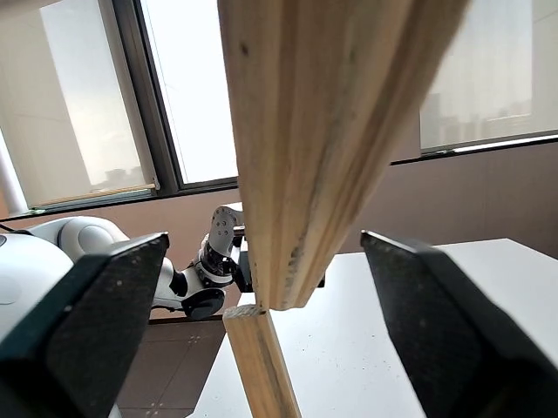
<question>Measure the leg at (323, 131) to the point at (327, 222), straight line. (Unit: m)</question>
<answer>about 0.032 meters</answer>
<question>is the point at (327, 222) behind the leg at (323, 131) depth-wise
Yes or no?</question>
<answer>yes</answer>
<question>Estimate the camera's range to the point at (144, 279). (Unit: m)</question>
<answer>about 0.083 meters</answer>
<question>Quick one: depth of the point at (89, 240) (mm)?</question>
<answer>about 293 millimeters</answer>
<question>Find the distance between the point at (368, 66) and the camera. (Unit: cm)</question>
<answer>about 5.5 centimeters</answer>
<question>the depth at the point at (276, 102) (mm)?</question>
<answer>about 60 millimeters</answer>
